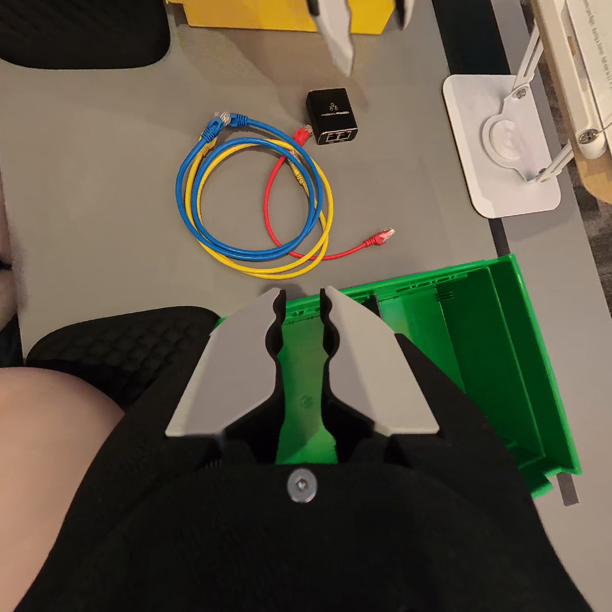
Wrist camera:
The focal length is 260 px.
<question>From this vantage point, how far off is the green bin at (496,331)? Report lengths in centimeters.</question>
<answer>27.7</answer>
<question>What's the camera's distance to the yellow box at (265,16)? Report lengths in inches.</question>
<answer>12.6</answer>
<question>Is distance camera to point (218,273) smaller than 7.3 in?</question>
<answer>Nope.</answer>
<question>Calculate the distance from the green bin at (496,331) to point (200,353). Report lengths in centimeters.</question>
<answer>30.7</answer>
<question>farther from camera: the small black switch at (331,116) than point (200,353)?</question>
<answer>Yep.</answer>
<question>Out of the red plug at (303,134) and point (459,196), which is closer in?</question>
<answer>red plug at (303,134)</answer>
